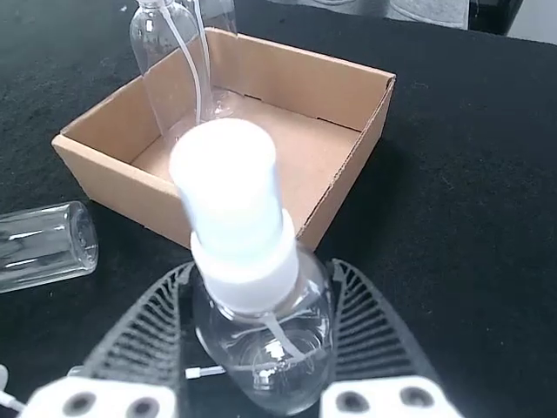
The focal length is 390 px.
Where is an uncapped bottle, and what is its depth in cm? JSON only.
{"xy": [43, 245], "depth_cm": 20.7}
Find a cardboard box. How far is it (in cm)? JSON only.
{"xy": [114, 178], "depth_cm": 21.6}
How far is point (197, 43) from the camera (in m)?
0.254
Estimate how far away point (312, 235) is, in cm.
20.8
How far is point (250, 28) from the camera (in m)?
0.408
